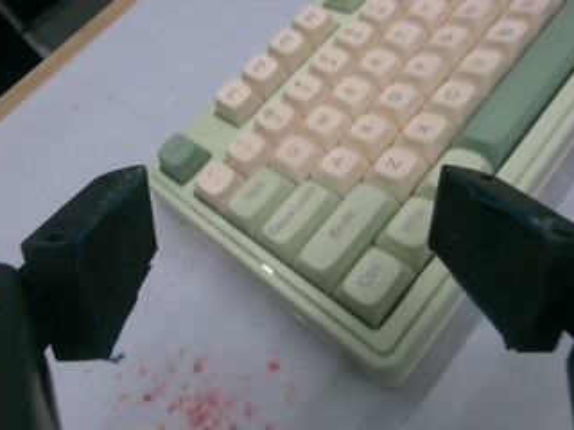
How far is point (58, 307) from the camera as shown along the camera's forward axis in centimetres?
7.1

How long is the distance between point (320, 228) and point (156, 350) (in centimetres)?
9.1

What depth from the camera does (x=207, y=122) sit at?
0.189m

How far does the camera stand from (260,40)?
265 millimetres

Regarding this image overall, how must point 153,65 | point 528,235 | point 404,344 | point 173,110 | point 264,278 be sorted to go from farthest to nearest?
1. point 153,65
2. point 173,110
3. point 264,278
4. point 404,344
5. point 528,235

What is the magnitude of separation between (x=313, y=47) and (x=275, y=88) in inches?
1.18

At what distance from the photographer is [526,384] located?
0.121 m

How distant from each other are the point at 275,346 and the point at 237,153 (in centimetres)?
8.0

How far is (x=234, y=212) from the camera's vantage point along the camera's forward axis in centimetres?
15.1

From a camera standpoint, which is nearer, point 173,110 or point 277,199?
point 277,199

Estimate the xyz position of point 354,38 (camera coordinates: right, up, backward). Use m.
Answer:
(0.031, 0.081, -0.179)

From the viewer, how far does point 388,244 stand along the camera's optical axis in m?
0.129

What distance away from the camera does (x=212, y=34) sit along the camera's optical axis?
28.9 centimetres

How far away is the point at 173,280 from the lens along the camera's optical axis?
0.182 meters

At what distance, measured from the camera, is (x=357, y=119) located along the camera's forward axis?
15.8 cm

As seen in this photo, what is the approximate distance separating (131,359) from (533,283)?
0.509ft

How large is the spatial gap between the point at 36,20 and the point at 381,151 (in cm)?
161.7

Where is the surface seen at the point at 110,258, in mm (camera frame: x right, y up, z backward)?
(-37, -9, -80)

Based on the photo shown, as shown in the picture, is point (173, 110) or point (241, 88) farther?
point (173, 110)

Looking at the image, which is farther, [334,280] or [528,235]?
[334,280]

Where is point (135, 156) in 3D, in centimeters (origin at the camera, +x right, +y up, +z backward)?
(-9.6, 3.7, -24.2)

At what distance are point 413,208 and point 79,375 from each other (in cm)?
15.9

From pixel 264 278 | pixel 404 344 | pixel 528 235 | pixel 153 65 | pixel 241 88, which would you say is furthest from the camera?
pixel 153 65
